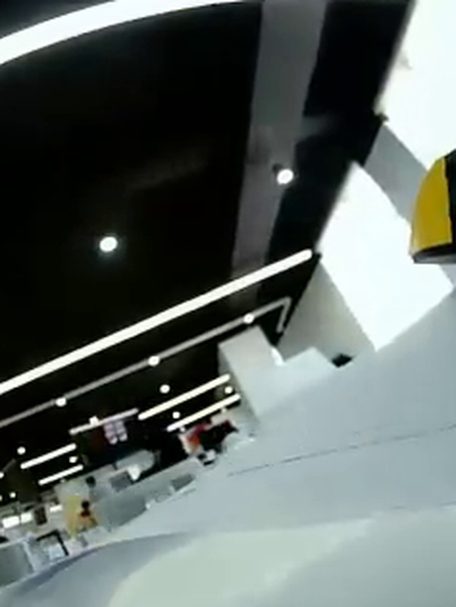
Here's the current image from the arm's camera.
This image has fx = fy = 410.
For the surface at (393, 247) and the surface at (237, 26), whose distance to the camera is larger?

surface at (393, 247)

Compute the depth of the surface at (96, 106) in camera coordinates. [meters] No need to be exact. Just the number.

2.1

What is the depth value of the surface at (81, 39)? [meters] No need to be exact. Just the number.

1.7

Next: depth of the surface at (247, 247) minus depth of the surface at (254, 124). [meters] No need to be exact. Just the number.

1.5

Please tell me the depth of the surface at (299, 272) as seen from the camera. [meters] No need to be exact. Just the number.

5.5

